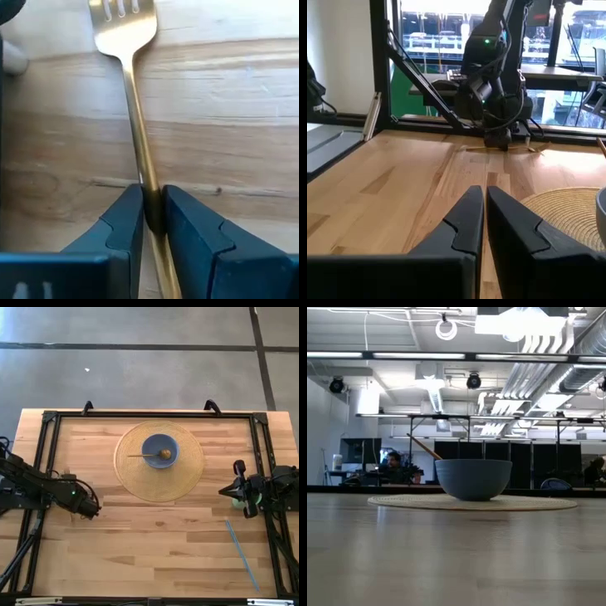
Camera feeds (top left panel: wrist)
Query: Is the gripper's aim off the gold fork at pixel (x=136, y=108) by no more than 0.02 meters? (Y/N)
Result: N
